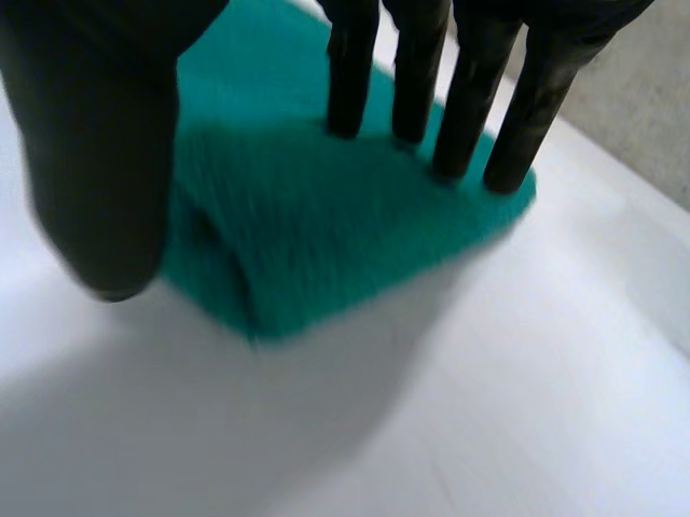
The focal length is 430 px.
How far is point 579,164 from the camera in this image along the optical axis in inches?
16.70

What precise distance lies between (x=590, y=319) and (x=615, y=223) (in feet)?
0.546

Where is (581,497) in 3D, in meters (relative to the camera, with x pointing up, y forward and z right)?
(-0.080, 0.139, 0.079)

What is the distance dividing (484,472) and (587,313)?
128 millimetres

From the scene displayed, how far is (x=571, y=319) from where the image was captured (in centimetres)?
20.9

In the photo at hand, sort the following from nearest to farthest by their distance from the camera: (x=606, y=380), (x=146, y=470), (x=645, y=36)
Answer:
(x=146, y=470) → (x=606, y=380) → (x=645, y=36)

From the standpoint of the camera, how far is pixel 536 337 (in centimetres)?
18.6

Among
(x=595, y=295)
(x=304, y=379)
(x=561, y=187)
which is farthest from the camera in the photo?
(x=561, y=187)

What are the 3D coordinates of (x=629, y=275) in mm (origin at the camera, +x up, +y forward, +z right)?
(-13, 278, 190)

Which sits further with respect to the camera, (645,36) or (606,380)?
(645,36)

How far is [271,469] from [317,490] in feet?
0.044

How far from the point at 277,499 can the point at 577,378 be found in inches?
5.43

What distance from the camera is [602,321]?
0.221 m

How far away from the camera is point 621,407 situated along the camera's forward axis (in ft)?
0.588

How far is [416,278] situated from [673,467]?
0.415 feet

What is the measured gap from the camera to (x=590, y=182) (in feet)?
1.301

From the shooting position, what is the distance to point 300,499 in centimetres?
10.5

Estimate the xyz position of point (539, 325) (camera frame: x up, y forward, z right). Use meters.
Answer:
(-0.032, 0.193, 0.091)

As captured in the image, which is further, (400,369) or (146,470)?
(400,369)

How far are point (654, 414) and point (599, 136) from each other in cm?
47.9

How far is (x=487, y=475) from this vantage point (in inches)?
5.06

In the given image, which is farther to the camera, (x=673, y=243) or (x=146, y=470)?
(x=673, y=243)

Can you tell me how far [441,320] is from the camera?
0.544 ft
